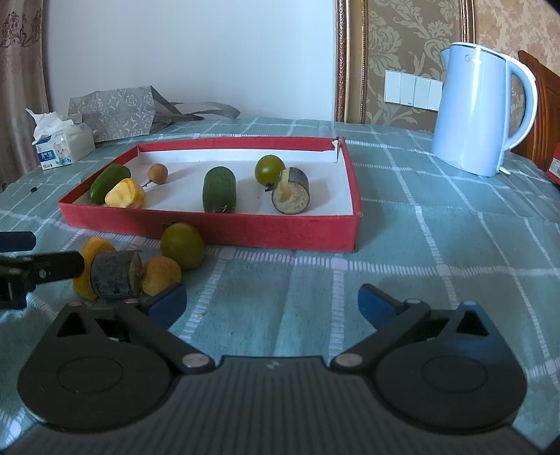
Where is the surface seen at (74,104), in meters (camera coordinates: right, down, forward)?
(-0.527, -0.315, 0.496)

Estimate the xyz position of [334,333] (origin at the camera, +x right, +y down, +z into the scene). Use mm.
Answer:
(38, 67, 145)

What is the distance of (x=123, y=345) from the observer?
0.182 feet

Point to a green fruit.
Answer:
[182,246]

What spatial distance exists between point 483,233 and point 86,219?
0.43 m

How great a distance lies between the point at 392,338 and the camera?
0.209ft

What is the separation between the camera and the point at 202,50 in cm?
67.9

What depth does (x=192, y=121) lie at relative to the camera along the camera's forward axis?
0.63 m

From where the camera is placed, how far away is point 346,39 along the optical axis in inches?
20.57

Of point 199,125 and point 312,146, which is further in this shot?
point 199,125

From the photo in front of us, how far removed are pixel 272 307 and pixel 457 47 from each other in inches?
19.96

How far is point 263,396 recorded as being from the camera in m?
0.04

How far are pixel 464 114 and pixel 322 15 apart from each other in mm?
514

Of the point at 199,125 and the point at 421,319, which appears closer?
the point at 421,319

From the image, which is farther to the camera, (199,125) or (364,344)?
(199,125)

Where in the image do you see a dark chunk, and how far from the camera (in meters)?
(117, 274), 0.149 meters

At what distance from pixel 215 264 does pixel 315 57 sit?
27.89 inches

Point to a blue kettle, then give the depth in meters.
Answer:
(480, 112), 0.311 meters

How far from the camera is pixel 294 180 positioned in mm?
237

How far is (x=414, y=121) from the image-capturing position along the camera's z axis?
614mm
